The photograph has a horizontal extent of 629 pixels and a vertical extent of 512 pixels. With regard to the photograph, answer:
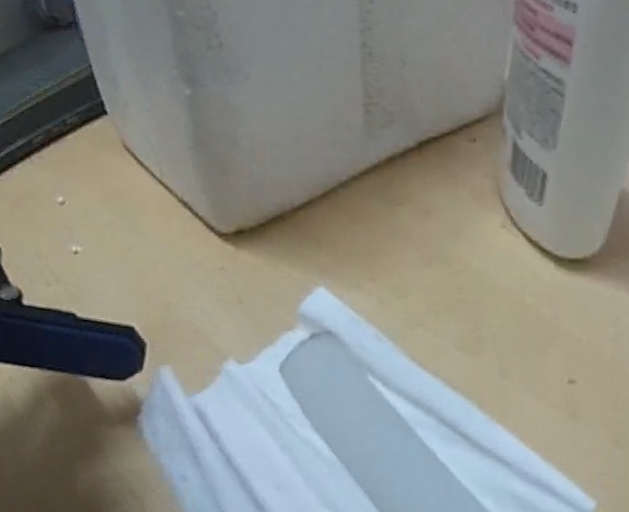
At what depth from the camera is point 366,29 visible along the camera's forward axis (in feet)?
0.705

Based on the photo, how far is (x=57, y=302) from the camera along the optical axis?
23.5 centimetres

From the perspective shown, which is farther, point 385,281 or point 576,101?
point 385,281

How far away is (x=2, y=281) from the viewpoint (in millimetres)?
163

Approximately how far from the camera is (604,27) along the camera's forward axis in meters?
0.141

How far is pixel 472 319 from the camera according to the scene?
0.190m

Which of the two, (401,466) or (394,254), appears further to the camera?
(394,254)

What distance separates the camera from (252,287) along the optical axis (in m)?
0.218

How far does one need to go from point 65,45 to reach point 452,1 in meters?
1.682

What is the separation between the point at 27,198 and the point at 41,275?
0.302ft

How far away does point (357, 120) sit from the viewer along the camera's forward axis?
24.0cm

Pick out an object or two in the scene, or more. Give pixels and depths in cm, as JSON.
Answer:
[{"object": "translucent strip", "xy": [416, 478], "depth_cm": 14.5}, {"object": "foam box", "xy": [308, 33], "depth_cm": 20.1}]

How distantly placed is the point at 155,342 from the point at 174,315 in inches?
0.53

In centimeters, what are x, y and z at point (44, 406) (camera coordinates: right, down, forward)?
(-10.7, 5.0, 19.2)

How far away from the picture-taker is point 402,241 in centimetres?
22.5

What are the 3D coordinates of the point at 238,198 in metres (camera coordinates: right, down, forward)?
(-0.032, -0.024, 0.227)

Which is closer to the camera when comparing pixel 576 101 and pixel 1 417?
pixel 576 101

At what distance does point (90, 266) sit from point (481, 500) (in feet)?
0.656
